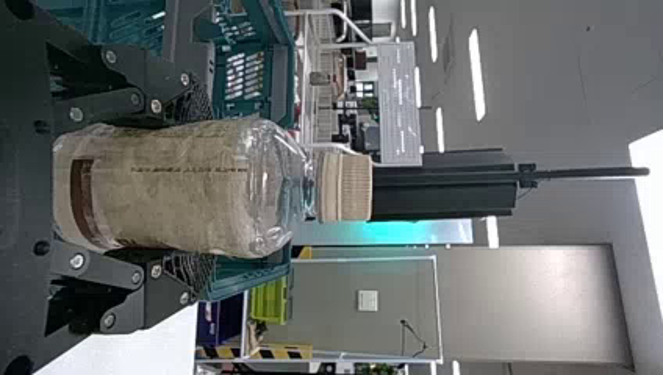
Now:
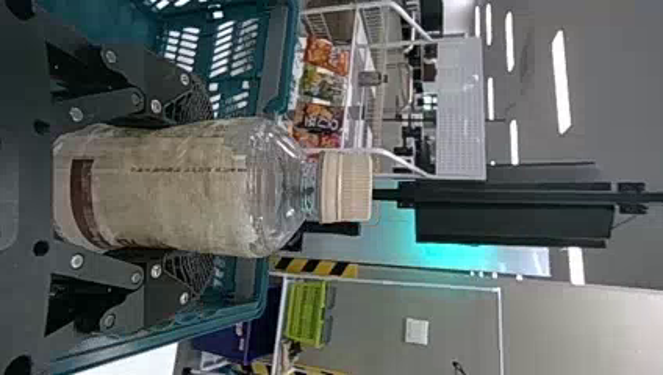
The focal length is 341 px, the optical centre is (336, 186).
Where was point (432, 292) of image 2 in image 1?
[379, 265]
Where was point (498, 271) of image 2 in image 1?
[429, 242]
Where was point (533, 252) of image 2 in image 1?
[459, 223]
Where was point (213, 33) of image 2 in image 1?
[225, 64]
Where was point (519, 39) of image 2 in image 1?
[441, 33]
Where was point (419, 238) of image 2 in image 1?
[369, 218]
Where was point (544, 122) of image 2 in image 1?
[464, 109]
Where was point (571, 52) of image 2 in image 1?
[484, 48]
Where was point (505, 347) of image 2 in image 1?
[441, 304]
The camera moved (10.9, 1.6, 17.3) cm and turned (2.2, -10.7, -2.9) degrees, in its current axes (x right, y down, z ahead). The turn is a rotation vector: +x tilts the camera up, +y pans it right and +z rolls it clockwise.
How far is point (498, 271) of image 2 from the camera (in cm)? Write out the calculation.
Same point in image 1: (429, 242)
Lens distortion: small
Corrected for the turn = (429, 242) rotated by (-2.2, 10.7, 2.9) degrees = (499, 267)
Disparity in y = 267 - 271 = -4 px, too small to triangulate
Depth by eye: about 192.3 cm
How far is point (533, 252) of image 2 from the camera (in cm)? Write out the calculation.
Same point in image 1: (459, 223)
Lens distortion: small
Corrected for the turn = (459, 223) rotated by (-2.2, 10.7, 2.9) degrees = (535, 249)
Disparity in y = 249 - 252 = -3 px, too small to triangulate
Depth by eye: about 190.2 cm
